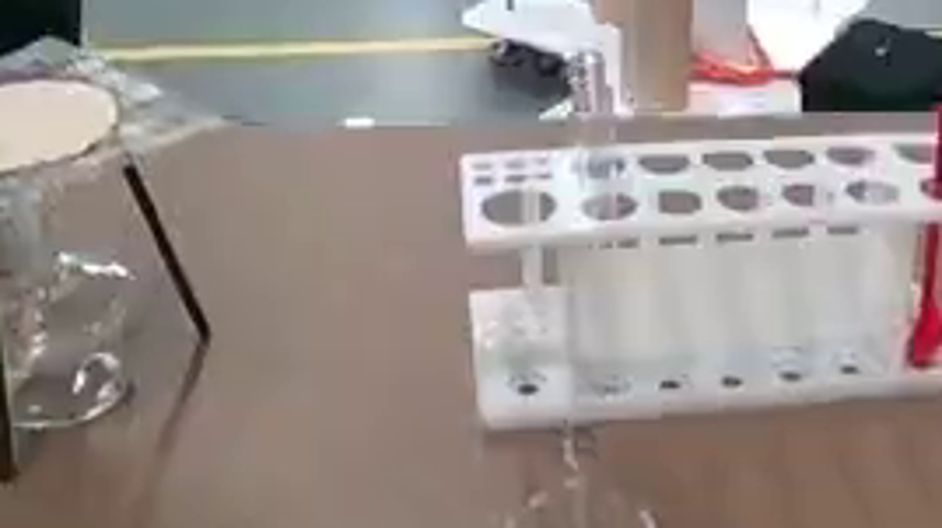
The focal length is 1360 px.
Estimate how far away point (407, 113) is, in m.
2.584
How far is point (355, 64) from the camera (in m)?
2.778
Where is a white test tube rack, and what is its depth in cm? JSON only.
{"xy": [698, 274], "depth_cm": 58.8}
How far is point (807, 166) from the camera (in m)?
0.594
